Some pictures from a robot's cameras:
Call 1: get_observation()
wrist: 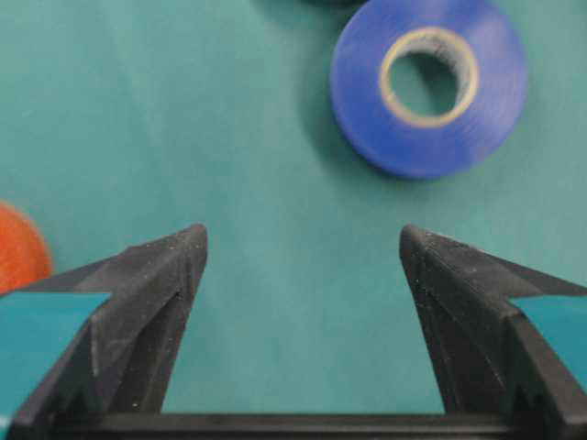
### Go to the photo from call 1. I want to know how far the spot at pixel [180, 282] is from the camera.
Around 13.4 cm

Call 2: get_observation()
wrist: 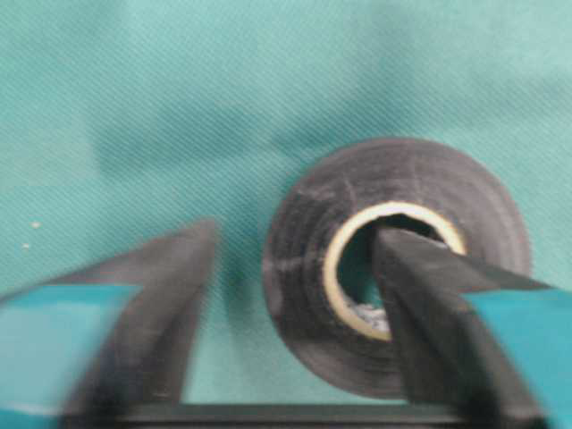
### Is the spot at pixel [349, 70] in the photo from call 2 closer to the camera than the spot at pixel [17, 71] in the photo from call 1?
Yes

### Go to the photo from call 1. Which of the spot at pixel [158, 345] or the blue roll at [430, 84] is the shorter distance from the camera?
The spot at pixel [158, 345]

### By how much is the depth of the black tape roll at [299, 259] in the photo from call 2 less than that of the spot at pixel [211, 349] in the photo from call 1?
8.2 cm

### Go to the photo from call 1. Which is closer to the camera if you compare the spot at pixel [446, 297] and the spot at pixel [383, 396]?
The spot at pixel [446, 297]

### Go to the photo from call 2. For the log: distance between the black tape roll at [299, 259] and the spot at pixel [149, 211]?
Around 4.6 cm

